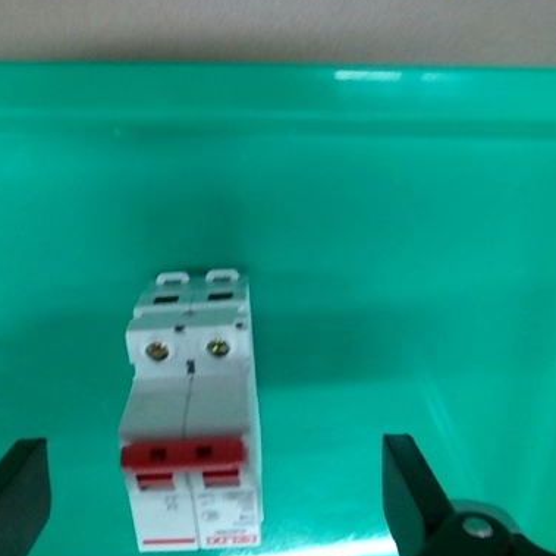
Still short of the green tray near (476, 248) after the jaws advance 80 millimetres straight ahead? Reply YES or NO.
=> NO
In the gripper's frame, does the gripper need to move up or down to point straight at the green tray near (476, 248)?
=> It's up in the gripper's frame.
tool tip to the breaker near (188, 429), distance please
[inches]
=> Something like 0.7 inches.
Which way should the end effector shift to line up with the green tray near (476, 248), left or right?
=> For the green tray near (476, 248), it's right.
